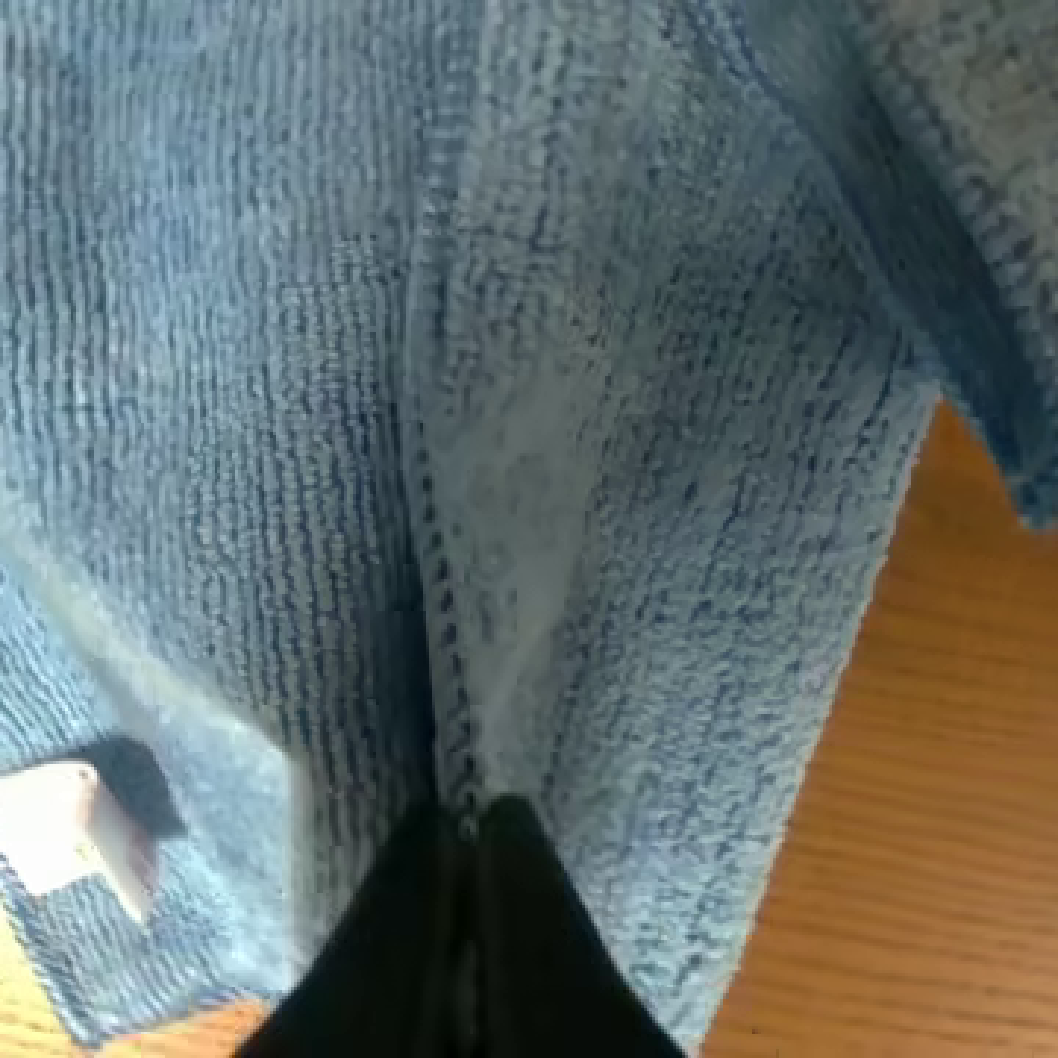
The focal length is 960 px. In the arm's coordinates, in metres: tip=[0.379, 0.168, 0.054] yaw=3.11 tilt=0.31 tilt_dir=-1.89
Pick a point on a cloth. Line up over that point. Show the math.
Cloth: at (265, 442)
Going straight down, the gripper lands at: (427, 681)
Gap right in the picture ≈ -0.023 m
Gap up in the picture ≈ 0.041 m
Picture right, in the arm's axes = (cos(yaw), sin(yaw)) = (cos(3.11), sin(3.11)) = (-1.000, 0.032)
Picture up, in the arm's axes = (-sin(yaw), cos(yaw)) = (-0.032, -1.000)
Move = gap right × picture right + gap up × picture up = -0.023 × (-1.000, 0.032) + 0.041 × (-0.032, -1.000) = (0.022, -0.042) m
Target = tip + move = (0.379, 0.168) + (0.022, -0.042) = (0.401, 0.126) m
Length of the move = √(0.022² + (-0.042)²) = 0.047 m
Lined up already (within 0.02 m)? 0.047 ≥ 0.02, so no
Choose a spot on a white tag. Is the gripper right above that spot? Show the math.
White tag: at (74, 824)
Going straight down, the gripper lands at: (427, 681)
Gap right in the picture ≈ -0.054 m
Gap up in the picture ≈ -0.019 m
Picture right, in the arm's axes = (cos(yaw), sin(yaw)) = (cos(3.11), sin(3.11)) = (-1.000, 0.032)
Picture up, in the arm's axes = (-sin(yaw), cos(yaw)) = (-0.032, -1.000)
Move = gap right × picture right + gap up × picture up = -0.054 × (-1.000, 0.032) + (-0.019) × (-0.032, -1.000) = (0.055, 0.017) m
Target = tip + move = (0.379, 0.168) + (0.055, 0.017) = (0.434, 0.185) m
Length of the move = √(0.055² + 0.017²) = 0.058 m
Lined up (within 0.02 m)? 0.058 ≥ 0.02, so no
